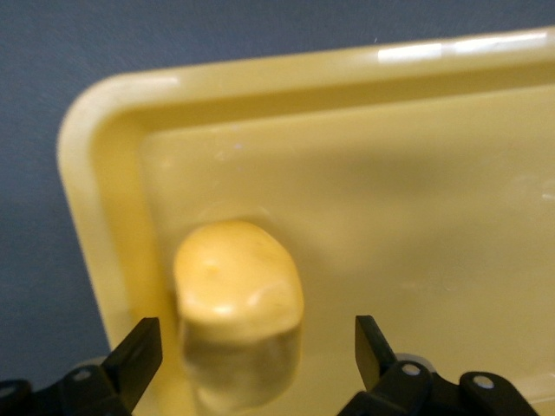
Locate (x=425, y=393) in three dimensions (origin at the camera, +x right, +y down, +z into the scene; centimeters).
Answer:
(4.2, 5.2, 9.6)

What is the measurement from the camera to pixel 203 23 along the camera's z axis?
0.540 feet

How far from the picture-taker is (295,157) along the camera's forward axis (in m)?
0.182

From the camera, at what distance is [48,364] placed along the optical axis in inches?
7.91

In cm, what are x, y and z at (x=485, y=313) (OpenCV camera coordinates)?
(13.4, 6.7, 21.8)

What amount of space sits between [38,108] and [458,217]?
9.31 inches

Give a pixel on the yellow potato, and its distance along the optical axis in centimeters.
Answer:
[238,294], 14.7 centimeters

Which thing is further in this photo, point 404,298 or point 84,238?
point 404,298

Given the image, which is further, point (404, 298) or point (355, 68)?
point (404, 298)

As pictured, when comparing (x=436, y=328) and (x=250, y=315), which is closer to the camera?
(x=250, y=315)

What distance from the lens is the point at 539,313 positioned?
22.3 cm

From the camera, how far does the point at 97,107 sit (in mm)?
143

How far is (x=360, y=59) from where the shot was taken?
0.502ft

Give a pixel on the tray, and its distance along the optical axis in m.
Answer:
(390, 200), 0.193 m

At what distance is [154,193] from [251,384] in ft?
0.351

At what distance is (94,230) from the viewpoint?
155 mm

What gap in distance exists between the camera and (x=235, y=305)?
0.480ft

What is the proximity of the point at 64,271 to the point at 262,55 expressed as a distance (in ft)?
0.528
